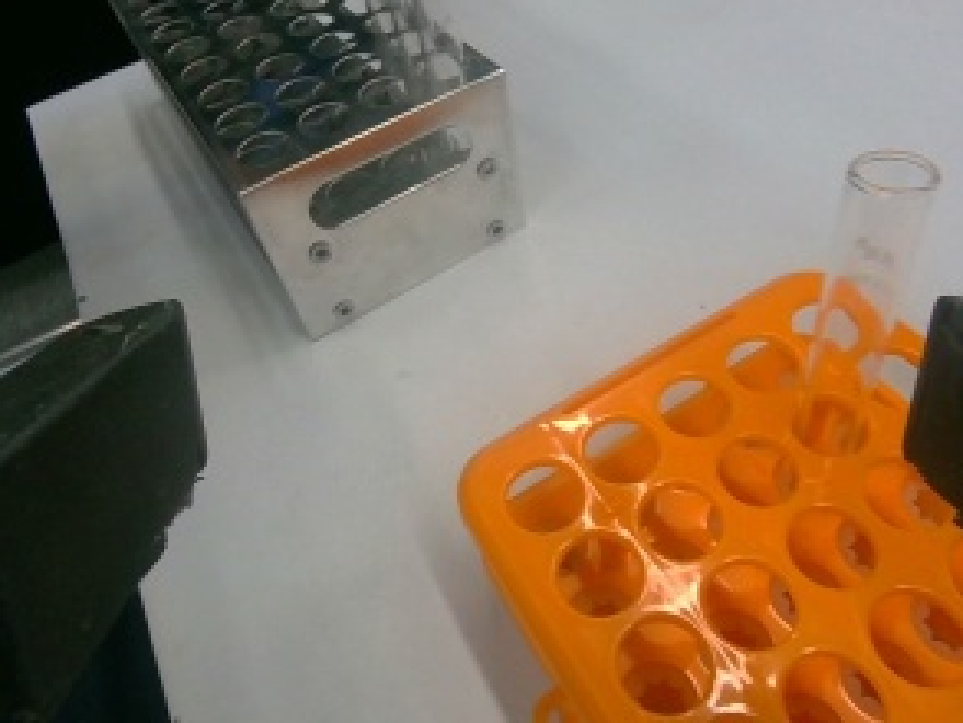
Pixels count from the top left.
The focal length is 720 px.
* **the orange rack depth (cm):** 15.2
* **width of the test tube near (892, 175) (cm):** 1.5
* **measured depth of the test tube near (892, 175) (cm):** 12.7
